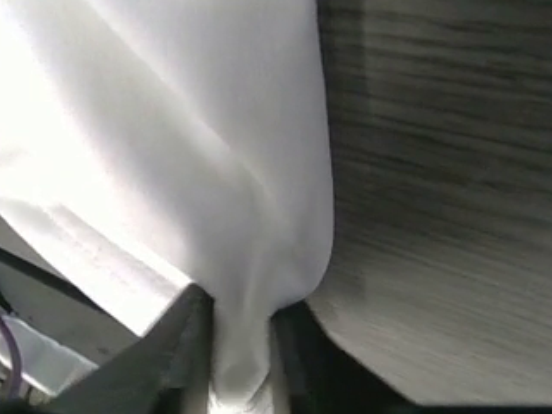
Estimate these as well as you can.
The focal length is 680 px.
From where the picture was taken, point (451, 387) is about 6 inches away.
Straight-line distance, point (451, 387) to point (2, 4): 5 inches.
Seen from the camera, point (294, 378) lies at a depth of 4 inches.
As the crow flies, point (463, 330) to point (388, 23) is 3 inches.
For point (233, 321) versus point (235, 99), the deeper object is point (233, 321).
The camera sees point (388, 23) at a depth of 3 inches.
